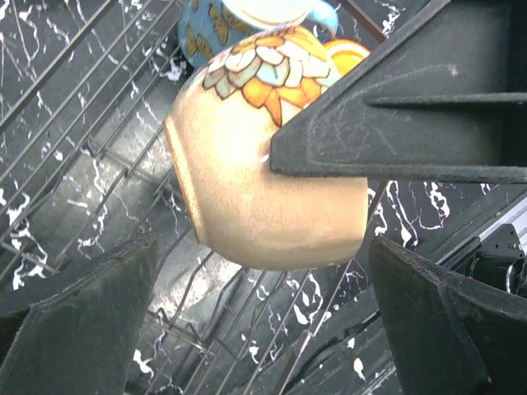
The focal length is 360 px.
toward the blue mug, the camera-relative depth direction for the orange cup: closer
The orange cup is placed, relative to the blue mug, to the right in this shot.
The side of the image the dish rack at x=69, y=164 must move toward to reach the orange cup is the right.
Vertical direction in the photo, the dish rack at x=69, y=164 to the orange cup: up.
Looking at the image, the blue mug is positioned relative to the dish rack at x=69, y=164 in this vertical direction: up.
